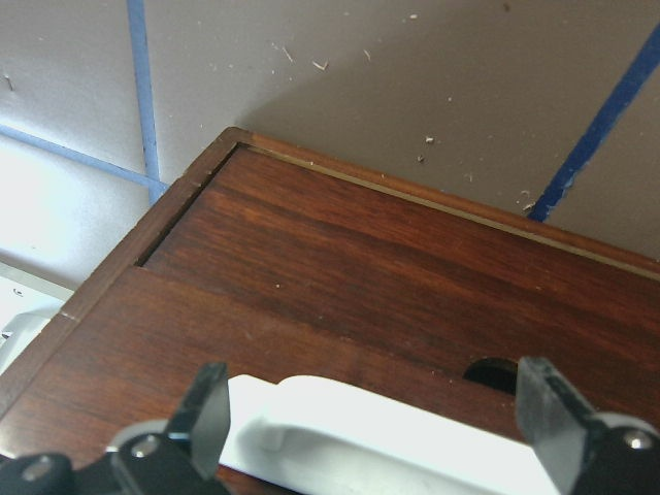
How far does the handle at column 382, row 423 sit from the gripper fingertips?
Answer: roughly 2.4 centimeters
